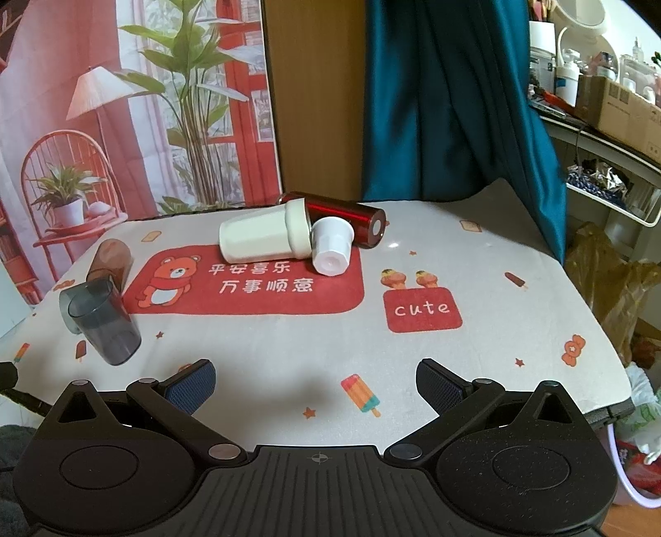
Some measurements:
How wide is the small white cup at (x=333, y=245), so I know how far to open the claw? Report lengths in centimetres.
5.3 cm
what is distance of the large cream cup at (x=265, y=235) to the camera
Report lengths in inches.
16.6 in
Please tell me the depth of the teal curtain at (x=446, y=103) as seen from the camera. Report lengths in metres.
0.424 m
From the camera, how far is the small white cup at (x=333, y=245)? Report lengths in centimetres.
40.4 cm
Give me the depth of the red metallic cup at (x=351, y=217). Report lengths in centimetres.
45.3 cm
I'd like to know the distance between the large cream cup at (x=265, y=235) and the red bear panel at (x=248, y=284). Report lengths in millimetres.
73 mm
